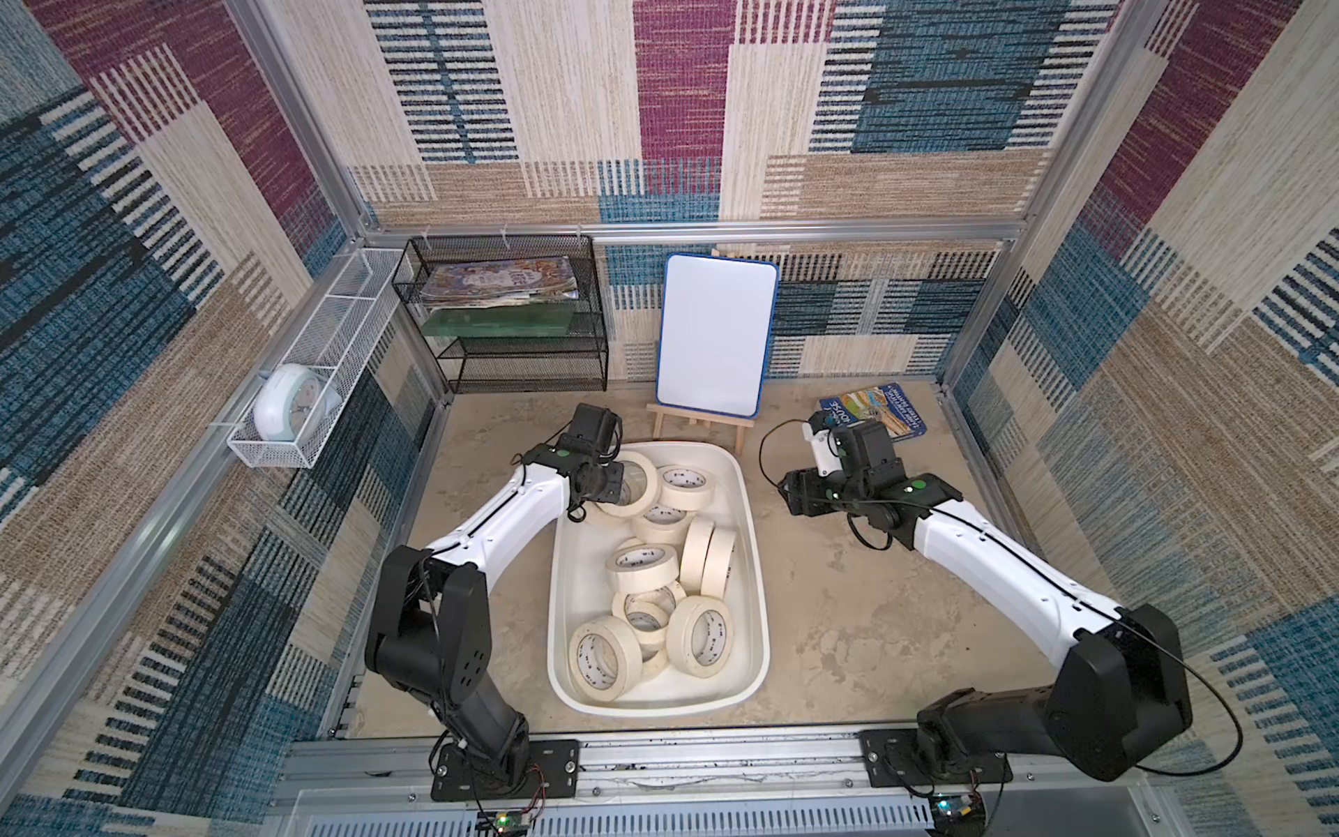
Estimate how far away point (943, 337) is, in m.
1.196
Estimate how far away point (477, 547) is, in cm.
50.0
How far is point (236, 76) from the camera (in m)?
0.702
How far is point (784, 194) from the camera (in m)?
0.937
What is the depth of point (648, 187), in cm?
92.3
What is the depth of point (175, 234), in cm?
60.9
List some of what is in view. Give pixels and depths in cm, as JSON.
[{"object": "white board blue frame", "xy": [716, 324], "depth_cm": 101.3}, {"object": "black wire mesh shelf", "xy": [526, 314], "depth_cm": 106.0}, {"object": "green book on shelf", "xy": [442, 321], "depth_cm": 104.7}, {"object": "white round alarm clock", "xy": [290, 404], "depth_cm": 63.1}, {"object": "flat tape roll", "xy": [651, 566], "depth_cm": 82.0}, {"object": "tape roll", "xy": [701, 630], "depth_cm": 85.8}]
